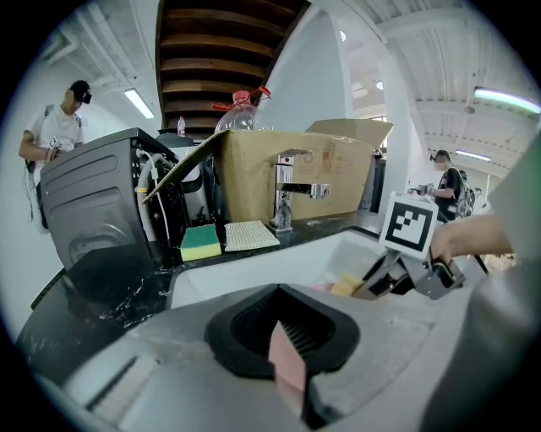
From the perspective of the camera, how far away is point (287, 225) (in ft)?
0.969

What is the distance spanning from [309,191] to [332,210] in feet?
1.026

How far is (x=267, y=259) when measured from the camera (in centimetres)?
24.1

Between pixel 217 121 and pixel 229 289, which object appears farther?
pixel 217 121

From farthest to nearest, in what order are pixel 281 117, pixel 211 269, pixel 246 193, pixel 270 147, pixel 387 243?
pixel 281 117 → pixel 246 193 → pixel 270 147 → pixel 211 269 → pixel 387 243

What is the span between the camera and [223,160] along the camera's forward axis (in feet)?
0.989

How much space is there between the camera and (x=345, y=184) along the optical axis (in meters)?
0.410

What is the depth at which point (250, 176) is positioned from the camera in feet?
0.922

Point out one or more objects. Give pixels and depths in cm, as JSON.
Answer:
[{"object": "sponge", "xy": [346, 286], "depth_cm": 20.2}]

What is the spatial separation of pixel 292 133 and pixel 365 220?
0.371 metres

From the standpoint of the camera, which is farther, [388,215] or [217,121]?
[217,121]

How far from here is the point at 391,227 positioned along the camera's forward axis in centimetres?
12.5

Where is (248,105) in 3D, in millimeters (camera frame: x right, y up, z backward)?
(-88, 412, -366)

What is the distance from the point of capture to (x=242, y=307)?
0.206ft

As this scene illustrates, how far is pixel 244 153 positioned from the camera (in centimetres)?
25.5

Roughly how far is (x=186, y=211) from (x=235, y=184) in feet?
2.465

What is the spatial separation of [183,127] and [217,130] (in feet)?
3.336

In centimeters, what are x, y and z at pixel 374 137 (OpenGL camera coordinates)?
(45.4, 37.1, -42.9)
